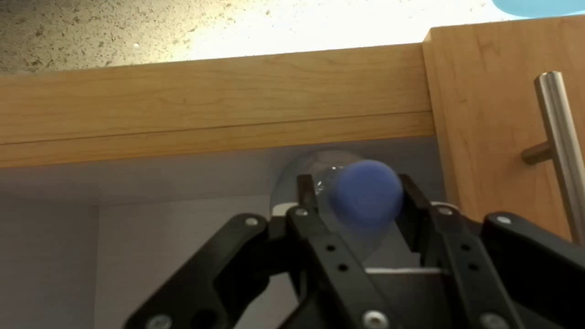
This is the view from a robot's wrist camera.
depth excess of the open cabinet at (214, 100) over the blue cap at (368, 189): 0.075 meters
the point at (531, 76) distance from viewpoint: 0.202 meters
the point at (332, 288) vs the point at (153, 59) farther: The point at (153, 59)
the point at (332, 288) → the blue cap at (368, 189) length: 0.077 meters
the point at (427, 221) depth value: 0.126 meters
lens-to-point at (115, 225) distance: 0.481 meters
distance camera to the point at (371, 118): 0.220 meters
